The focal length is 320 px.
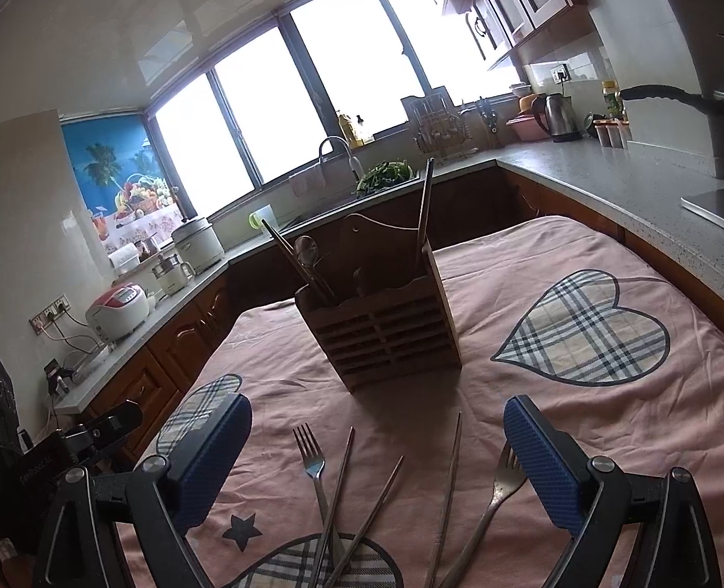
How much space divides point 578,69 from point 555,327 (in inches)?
55.61

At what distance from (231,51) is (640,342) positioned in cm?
260.8

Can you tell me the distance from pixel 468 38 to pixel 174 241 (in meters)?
2.102

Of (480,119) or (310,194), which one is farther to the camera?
(310,194)

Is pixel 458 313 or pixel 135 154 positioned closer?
pixel 458 313

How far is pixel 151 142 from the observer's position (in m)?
1.997

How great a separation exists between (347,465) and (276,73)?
7.651ft

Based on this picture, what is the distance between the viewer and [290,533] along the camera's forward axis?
22.1cm

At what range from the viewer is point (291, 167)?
6.882ft

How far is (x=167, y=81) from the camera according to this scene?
1.766m

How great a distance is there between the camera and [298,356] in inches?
19.65

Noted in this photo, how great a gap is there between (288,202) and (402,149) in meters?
0.786

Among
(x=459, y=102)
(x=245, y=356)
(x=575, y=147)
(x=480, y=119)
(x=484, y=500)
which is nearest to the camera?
(x=484, y=500)

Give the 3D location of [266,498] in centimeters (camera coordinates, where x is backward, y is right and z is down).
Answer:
(-26.5, -9.7, 20.1)

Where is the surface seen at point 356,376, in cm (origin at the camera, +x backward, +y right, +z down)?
(-36.8, -0.6, 9.6)

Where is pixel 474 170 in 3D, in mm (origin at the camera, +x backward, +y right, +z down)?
(-1221, 461, -518)

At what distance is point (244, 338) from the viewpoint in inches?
26.14

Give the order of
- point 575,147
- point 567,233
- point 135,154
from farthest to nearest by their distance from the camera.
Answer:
point 135,154 > point 575,147 > point 567,233

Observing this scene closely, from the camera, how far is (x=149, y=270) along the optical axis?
155.3 cm

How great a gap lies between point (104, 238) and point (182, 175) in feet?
3.087

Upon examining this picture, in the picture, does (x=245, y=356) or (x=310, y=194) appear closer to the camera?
(x=245, y=356)

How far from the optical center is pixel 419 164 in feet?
5.520

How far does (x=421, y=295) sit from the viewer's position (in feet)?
1.012
